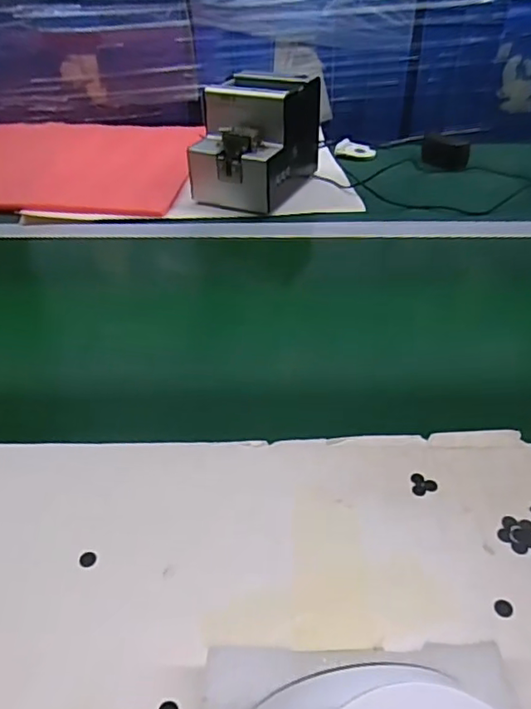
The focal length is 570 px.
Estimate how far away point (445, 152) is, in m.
0.937
